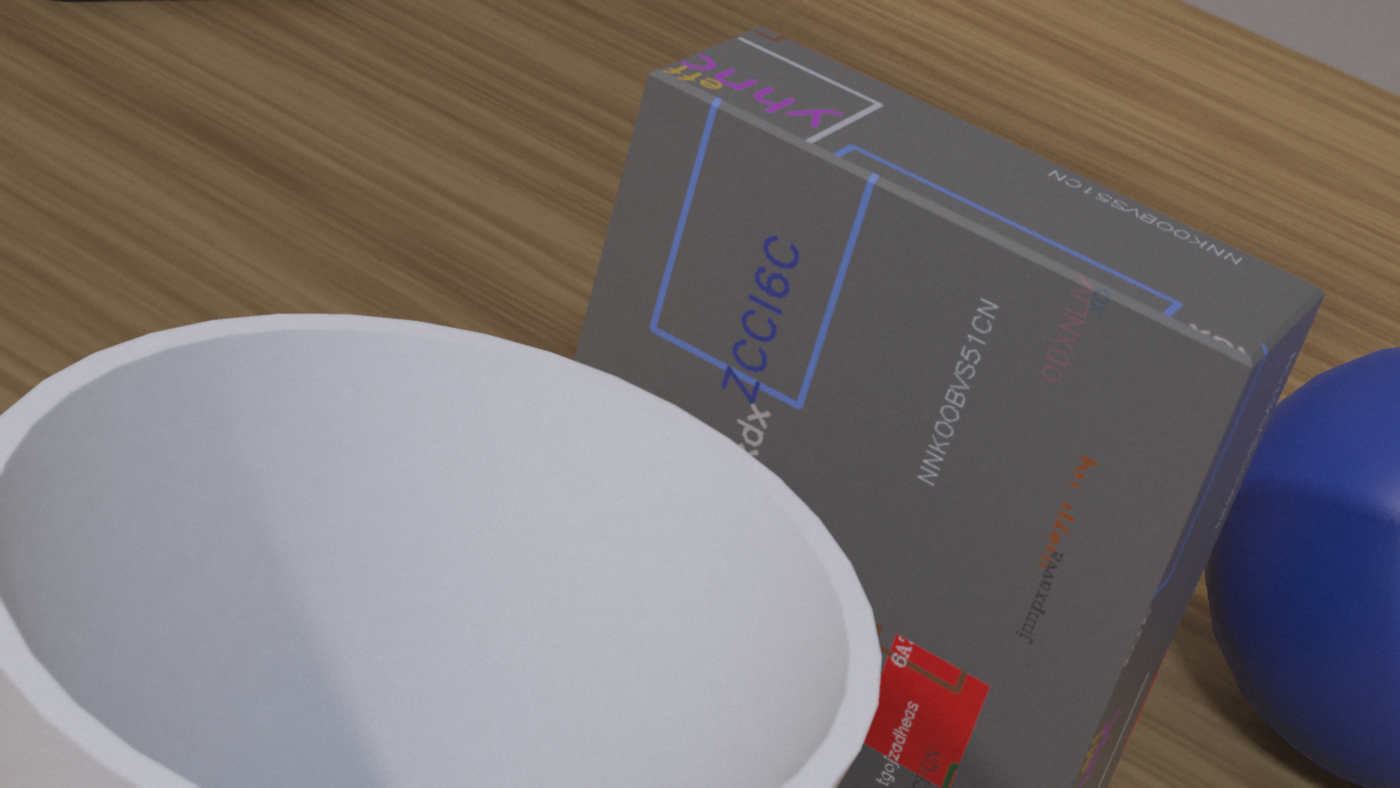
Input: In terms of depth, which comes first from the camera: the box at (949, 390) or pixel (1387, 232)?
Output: The box at (949, 390).
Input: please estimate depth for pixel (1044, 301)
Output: 263 mm.
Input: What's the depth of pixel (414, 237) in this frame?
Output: 425 mm.
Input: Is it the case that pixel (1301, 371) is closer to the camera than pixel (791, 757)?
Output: No.
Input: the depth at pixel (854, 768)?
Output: 299 mm.
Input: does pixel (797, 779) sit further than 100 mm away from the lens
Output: Yes.
